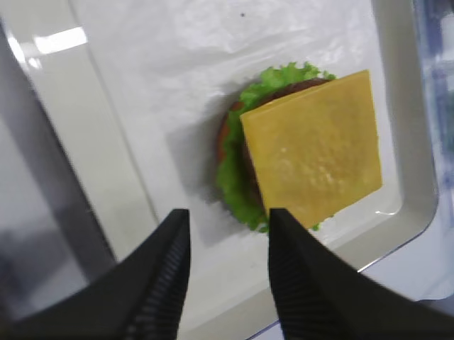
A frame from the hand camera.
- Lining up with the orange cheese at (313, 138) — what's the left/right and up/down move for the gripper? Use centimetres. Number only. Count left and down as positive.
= (-4.9, -0.5)
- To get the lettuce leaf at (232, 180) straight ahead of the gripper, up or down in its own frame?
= down
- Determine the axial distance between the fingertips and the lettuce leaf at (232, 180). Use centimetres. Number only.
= 8.7
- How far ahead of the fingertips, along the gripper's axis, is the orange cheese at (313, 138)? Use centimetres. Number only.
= 8.7
